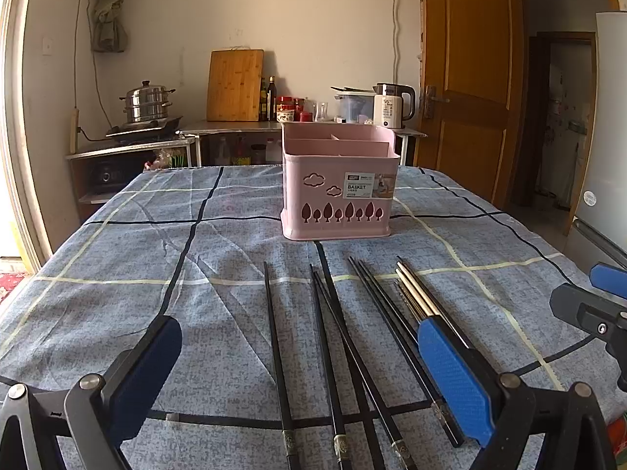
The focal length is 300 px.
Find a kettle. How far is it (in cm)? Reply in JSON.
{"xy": [389, 102], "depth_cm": 128.3}
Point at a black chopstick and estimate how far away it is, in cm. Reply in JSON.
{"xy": [397, 444], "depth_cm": 14.3}
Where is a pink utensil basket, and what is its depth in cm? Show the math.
Position in the image: (341, 170)
Endpoints: (283, 181), (395, 183)
Span in pixels = sqrt((395 - 283)**2 + (183 - 181)**2) = 112 px
Actual span ~ 14.3 cm
Depth = focal length * actual span / span in pixels = 300 * 14.3 / 112 = 38.3 cm
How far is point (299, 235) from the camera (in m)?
0.385
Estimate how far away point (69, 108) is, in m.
1.092
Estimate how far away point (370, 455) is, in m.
0.139
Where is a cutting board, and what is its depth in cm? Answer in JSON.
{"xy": [235, 71], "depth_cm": 150.3}
